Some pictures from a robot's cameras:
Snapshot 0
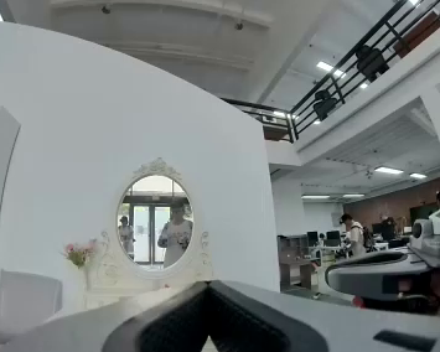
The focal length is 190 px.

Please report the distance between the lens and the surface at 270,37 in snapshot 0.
Approximately 4.31 m
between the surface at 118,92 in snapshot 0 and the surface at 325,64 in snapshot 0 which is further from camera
The surface at 325,64 in snapshot 0
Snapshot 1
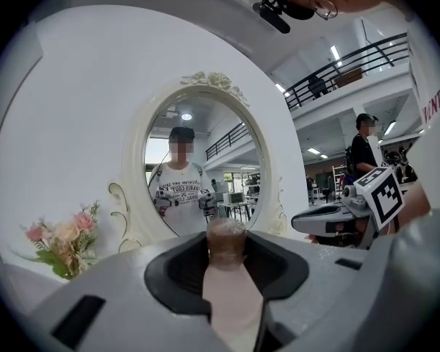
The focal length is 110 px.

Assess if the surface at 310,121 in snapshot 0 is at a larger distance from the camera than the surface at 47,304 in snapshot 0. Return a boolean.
True
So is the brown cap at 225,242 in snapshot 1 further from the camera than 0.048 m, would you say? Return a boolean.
True
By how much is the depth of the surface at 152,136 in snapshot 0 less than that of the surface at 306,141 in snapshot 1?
2.17 m
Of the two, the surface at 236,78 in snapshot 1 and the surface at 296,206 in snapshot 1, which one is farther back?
The surface at 296,206 in snapshot 1
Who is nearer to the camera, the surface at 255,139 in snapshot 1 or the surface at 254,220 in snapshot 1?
The surface at 254,220 in snapshot 1
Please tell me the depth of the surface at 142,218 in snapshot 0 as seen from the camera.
Approximately 1.05 m
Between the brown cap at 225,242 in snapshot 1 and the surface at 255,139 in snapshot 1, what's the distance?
Approximately 0.49 m
